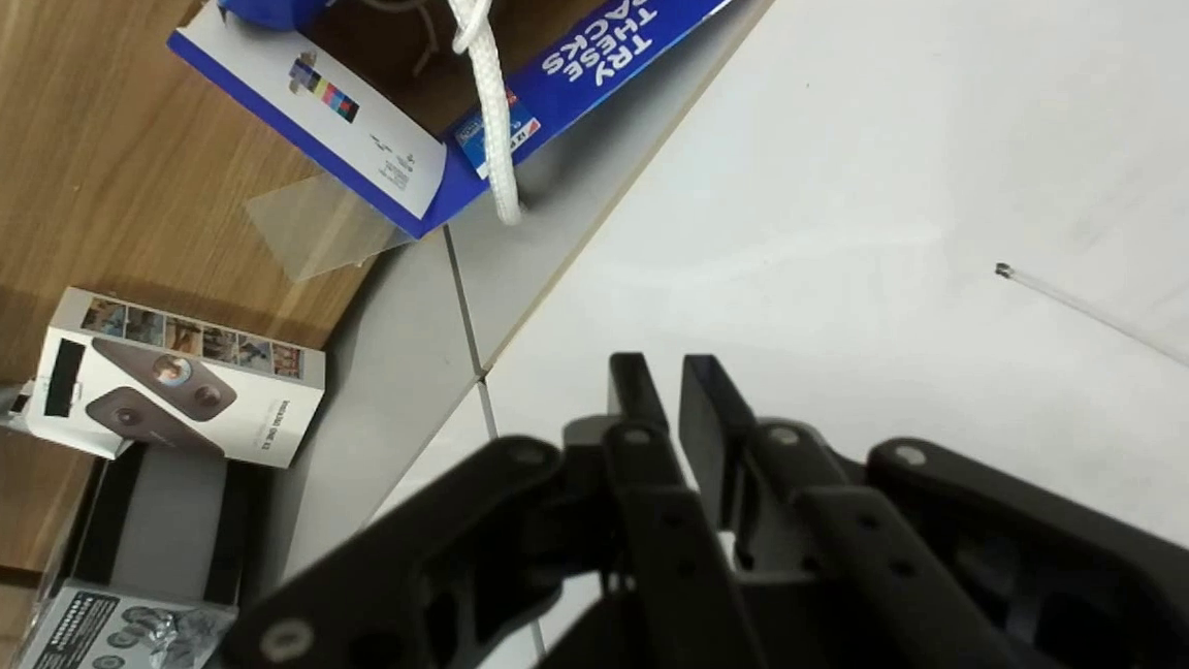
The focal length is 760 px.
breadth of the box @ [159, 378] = 0.12 m
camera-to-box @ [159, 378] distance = 0.66 m
